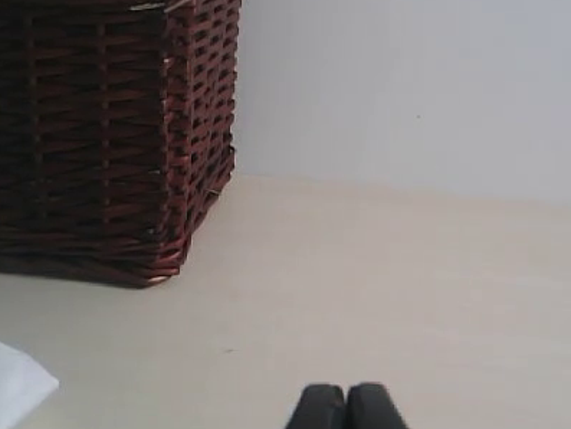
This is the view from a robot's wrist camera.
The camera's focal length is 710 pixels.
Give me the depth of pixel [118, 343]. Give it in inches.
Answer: Approx. 17 inches.
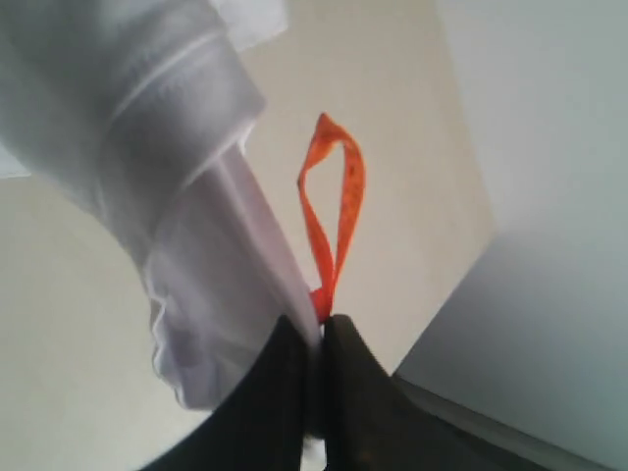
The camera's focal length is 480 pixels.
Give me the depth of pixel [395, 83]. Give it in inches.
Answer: Approx. 19 inches.
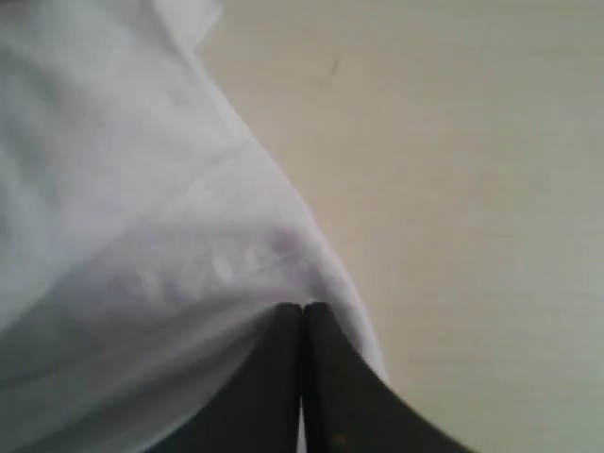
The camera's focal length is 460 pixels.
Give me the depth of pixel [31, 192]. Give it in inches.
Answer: Approx. 4 inches.
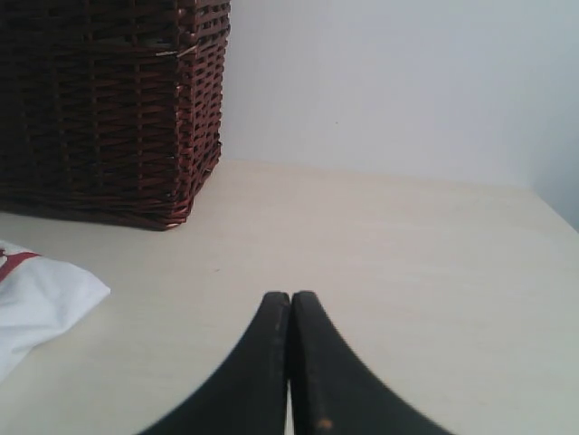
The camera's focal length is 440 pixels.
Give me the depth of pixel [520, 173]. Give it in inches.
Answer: Approx. 29 inches.
